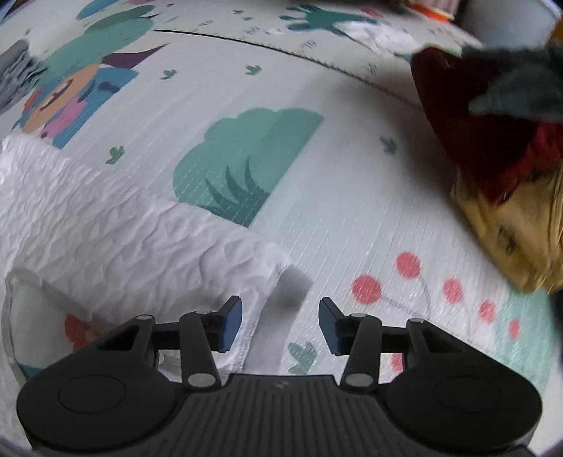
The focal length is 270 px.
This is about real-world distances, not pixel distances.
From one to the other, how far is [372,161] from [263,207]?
0.389 ft

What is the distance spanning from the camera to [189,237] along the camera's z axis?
15.0cm

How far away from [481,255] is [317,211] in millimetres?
176

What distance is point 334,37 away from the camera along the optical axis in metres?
0.357

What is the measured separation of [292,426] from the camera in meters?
0.040

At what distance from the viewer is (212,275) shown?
0.145 m

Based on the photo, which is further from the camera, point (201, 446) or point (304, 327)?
point (304, 327)

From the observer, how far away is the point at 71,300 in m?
0.151

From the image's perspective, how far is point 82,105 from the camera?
0.270 meters

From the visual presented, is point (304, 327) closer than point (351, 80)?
Yes

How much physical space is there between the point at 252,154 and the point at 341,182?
3.35 inches

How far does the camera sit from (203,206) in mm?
215

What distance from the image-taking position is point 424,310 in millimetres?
191

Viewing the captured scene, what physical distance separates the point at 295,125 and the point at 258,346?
207 mm

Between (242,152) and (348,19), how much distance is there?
42.6 cm

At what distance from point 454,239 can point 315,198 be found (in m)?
0.143

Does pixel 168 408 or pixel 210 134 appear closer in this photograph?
pixel 168 408

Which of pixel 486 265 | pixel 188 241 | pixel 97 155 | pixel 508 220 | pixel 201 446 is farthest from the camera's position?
pixel 97 155

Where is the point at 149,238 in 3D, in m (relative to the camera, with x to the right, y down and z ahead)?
(-0.081, 0.005, 0.150)

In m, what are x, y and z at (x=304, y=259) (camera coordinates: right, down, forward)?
(0.018, 0.024, 0.203)

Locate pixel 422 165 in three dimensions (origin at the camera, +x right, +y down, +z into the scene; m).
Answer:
(0.149, -0.068, 0.252)

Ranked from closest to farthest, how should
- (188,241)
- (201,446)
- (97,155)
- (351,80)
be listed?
(201,446) → (188,241) → (97,155) → (351,80)

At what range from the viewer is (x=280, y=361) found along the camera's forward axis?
17.1 centimetres
